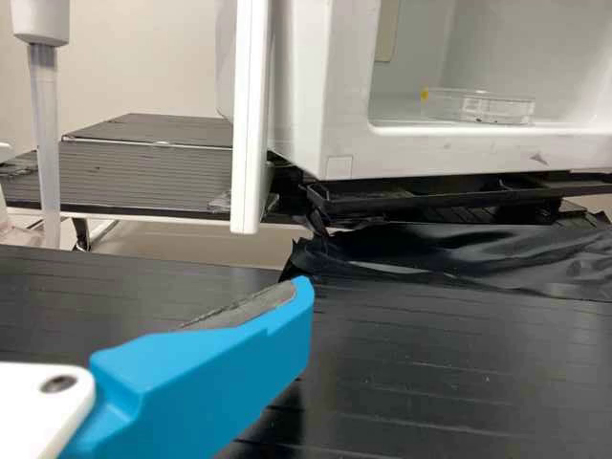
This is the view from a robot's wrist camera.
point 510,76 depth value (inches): 18
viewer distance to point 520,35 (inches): 18
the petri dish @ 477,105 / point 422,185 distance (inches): 3
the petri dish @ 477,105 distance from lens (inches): 13
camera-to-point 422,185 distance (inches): 13
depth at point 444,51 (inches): 21
